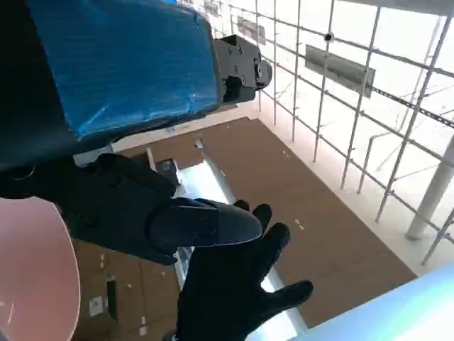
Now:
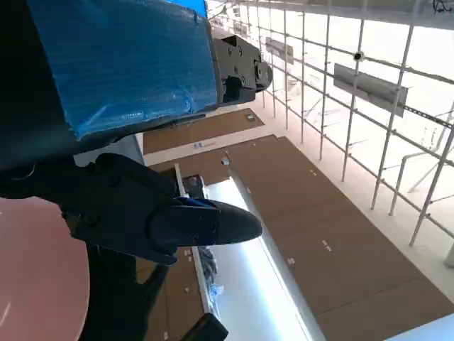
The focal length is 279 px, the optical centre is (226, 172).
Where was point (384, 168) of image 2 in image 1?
[352, 148]
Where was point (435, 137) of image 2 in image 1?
[400, 117]
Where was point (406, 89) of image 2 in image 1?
[374, 70]
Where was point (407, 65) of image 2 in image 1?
[375, 47]
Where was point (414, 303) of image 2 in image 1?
[379, 274]
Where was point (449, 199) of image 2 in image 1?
[411, 176]
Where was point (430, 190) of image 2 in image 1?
[394, 168]
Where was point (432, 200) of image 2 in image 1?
[396, 178]
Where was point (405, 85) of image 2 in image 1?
[372, 67]
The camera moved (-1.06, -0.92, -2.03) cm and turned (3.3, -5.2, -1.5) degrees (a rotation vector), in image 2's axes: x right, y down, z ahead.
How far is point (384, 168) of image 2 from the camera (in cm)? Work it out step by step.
In image 1: (352, 148)
Lens distortion: small
With the camera's turn undone = (352, 148) rotated by (-3.3, 5.2, 1.5) degrees = (384, 167)
Shift in y = 167 - 168 = -1 px, too small to triangulate
Depth by eye ≈ 333.1 cm
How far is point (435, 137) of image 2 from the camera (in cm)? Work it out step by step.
In image 1: (400, 117)
Lens distortion: small
With the camera's turn undone = (400, 117) rotated by (-3.3, 5.2, 1.5) degrees = (437, 136)
Shift in x = 437 - 435 = 2 px, too small to triangulate
Depth by eye ≈ 276.5 cm
